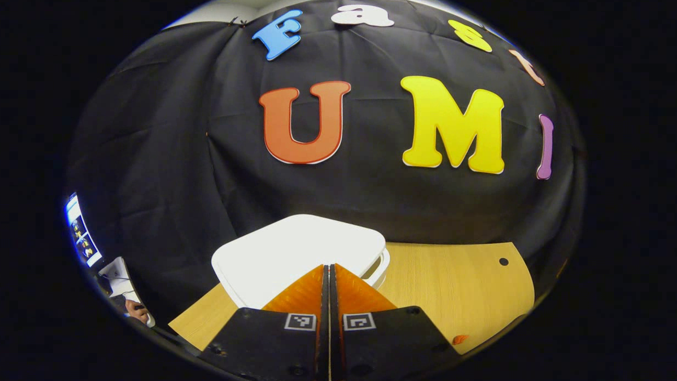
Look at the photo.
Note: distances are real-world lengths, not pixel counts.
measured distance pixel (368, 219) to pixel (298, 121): 15.9 inches
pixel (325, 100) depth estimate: 17.3 inches
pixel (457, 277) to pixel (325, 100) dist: 28.6 inches
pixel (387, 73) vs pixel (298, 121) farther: pixel (298, 121)
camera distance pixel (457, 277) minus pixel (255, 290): 10.0 inches
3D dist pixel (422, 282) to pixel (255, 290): 18.1 inches
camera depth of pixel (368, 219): 21.2 inches
